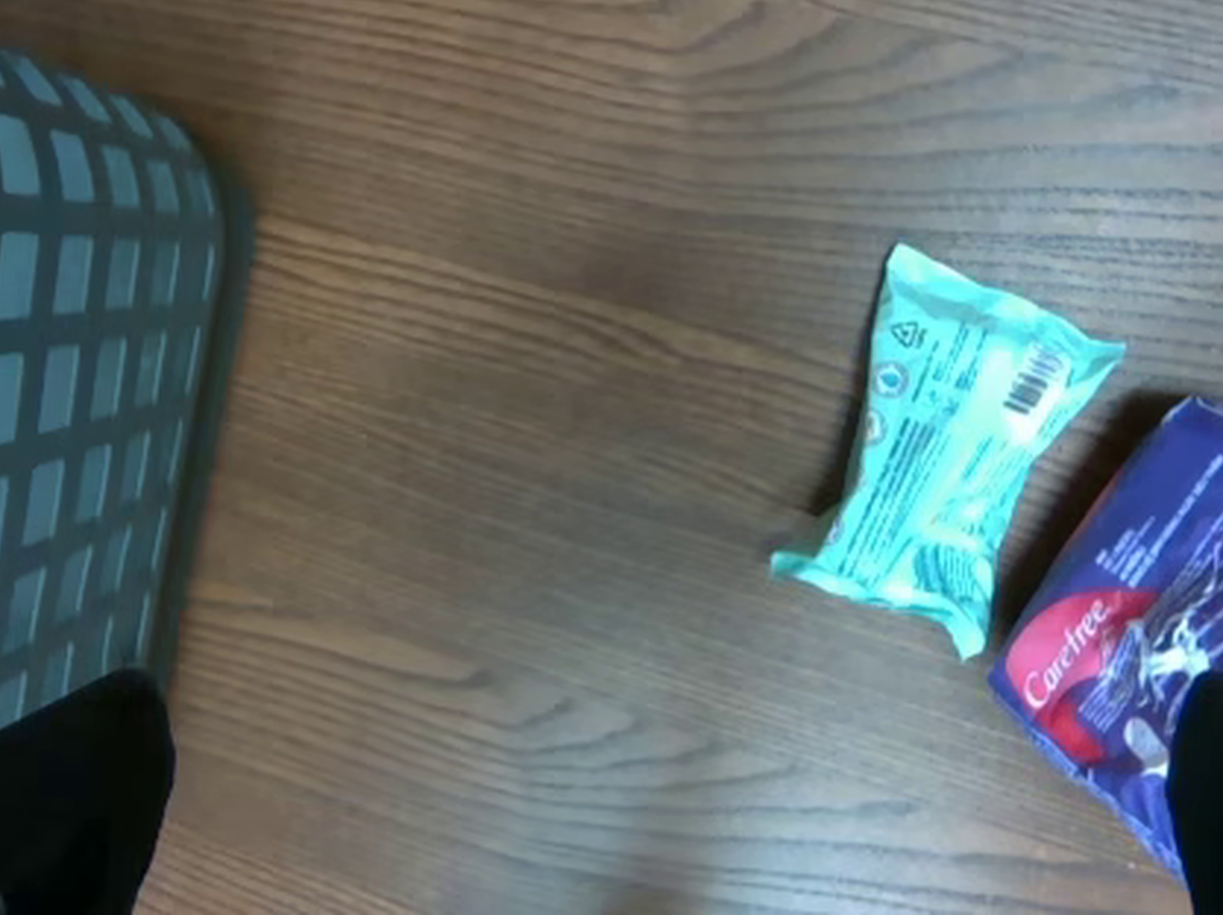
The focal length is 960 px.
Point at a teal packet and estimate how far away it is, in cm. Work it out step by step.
Pixel: (989, 370)
Opposite edges: (871, 603), (1011, 293)
Span in pixels = sqrt((1011 - 871)^2 + (603 - 293)^2) = 340 px
True span: about 12.1 cm
Depth = focal length * true span / span in pixels = 960 * 12.1 / 340 = 34.2 cm
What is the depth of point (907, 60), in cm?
34.4
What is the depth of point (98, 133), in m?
0.29
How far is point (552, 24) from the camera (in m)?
0.37
